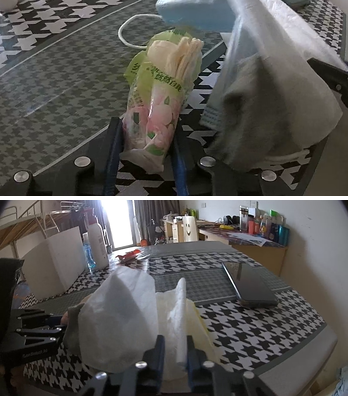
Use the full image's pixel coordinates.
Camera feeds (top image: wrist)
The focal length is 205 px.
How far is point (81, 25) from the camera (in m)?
0.200
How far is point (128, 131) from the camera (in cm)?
9.6
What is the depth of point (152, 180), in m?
0.108
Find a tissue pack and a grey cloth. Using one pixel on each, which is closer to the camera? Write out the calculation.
Tissue pack: pixel (162, 84), depth ≈ 10.0 cm
Grey cloth: pixel (246, 101), depth ≈ 7.9 cm
Comparison: 7.9 < 10.0
Closer: grey cloth
